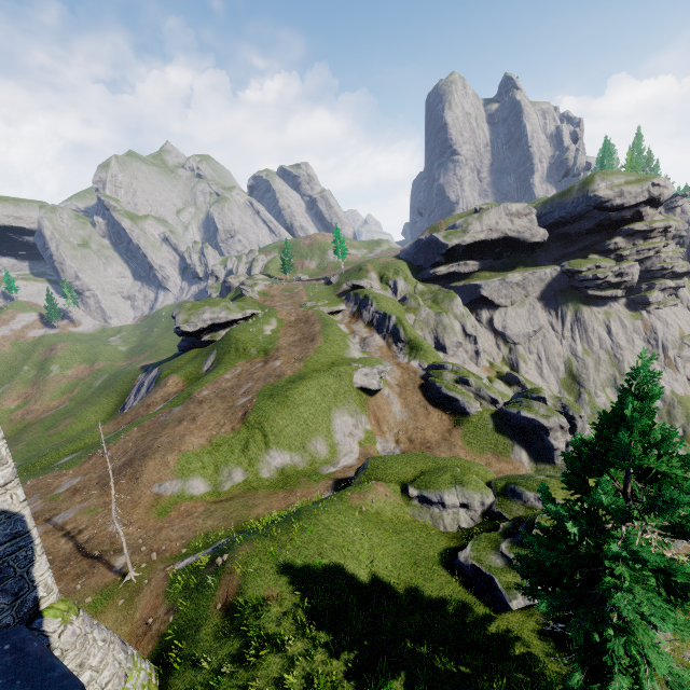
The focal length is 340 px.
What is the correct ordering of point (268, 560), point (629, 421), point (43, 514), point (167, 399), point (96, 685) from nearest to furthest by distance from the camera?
point (629, 421), point (96, 685), point (268, 560), point (43, 514), point (167, 399)

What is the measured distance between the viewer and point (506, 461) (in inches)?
1280

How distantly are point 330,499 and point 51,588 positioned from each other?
1345cm

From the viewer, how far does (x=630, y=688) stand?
8.91m

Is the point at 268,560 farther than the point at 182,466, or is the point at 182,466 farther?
the point at 182,466

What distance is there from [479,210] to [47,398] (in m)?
93.1

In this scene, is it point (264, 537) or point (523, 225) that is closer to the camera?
point (264, 537)

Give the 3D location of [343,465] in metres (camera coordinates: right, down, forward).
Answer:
(-0.14, 10.62, 30.47)

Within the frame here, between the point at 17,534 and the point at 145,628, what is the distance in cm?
916

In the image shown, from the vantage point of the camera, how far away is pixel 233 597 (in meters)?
15.5

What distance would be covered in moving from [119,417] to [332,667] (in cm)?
4140

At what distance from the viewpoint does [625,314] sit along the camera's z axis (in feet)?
213

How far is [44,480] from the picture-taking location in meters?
29.8

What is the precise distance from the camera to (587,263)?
62.7 metres

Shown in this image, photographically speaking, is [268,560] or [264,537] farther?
[264,537]

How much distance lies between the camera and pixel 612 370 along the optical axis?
200 feet

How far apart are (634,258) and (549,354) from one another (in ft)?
76.9

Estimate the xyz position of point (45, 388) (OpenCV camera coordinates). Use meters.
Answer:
(-59.67, 8.71, 68.81)

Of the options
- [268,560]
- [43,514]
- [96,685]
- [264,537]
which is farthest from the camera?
[43,514]

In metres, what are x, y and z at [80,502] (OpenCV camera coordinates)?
(-19.80, 11.82, 25.81)

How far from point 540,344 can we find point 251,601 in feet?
211

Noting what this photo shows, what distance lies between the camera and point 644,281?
66.2 meters

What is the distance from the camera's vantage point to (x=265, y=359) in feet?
141
